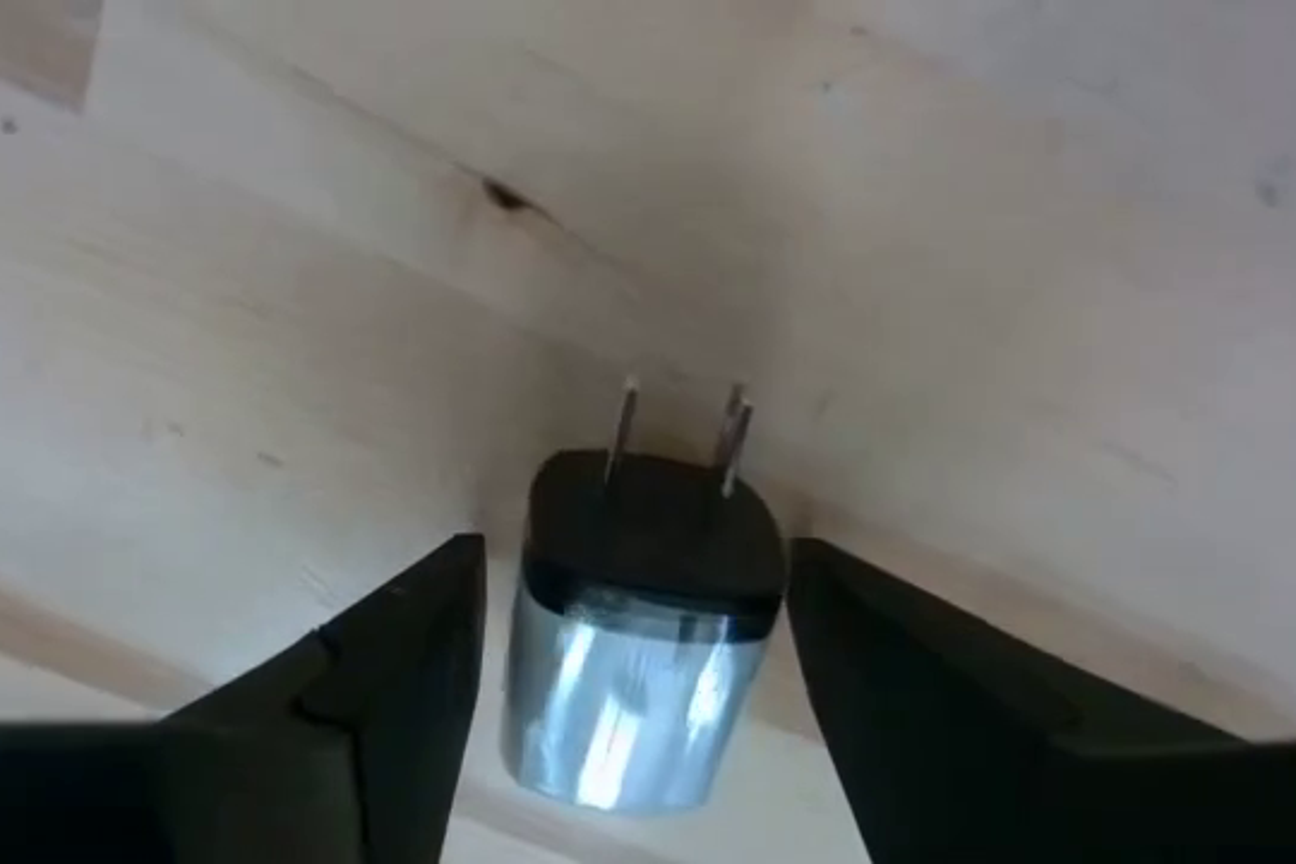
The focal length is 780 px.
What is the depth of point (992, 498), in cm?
10.4
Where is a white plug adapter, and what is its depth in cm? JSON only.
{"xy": [642, 630], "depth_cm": 9.0}
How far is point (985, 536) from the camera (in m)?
0.107
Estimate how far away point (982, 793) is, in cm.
6.4
